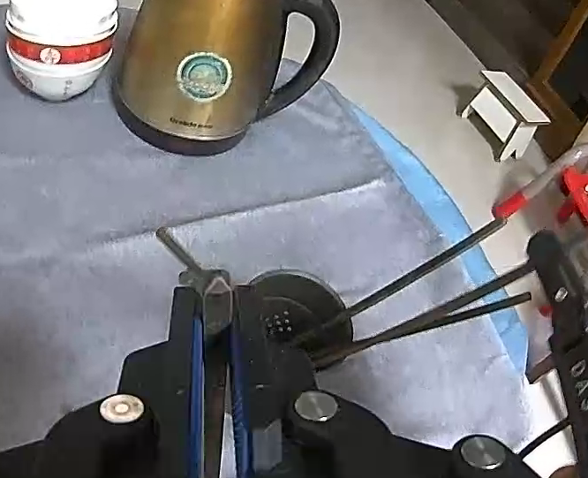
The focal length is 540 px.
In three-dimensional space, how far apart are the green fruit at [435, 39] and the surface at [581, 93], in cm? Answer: Can't see any green fruit
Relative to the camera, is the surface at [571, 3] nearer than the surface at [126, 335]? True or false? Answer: False
